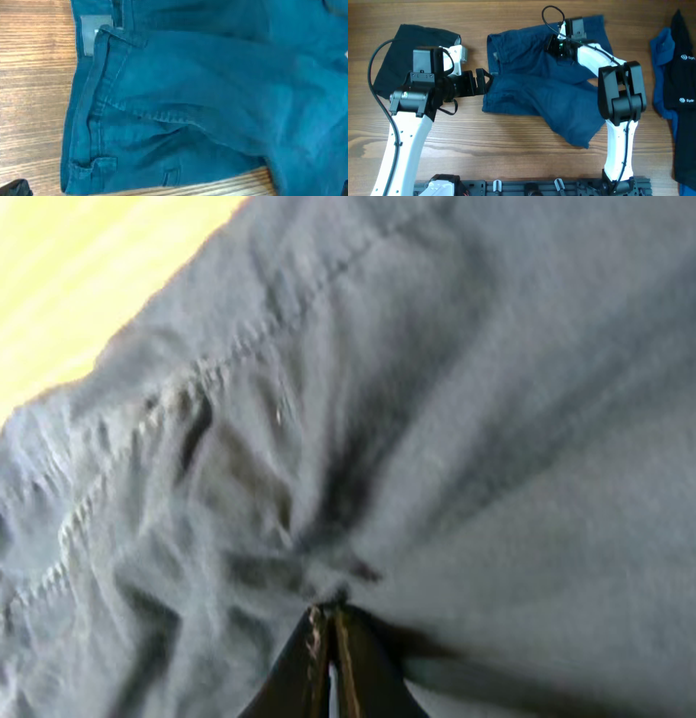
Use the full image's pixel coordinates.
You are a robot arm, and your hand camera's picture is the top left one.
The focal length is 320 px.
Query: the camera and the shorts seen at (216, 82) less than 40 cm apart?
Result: yes
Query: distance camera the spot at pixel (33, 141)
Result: It's about 28.4 cm away.
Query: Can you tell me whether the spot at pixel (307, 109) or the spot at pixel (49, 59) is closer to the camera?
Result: The spot at pixel (49, 59) is in front.
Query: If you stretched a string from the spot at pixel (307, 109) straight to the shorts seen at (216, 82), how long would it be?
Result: Just about 12.2 cm.
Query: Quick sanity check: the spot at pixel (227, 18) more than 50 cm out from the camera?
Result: no
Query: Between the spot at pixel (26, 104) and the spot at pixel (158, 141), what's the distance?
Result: I'd say 12.0 cm.
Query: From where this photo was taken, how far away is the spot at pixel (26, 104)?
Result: 28.3 cm from the camera.
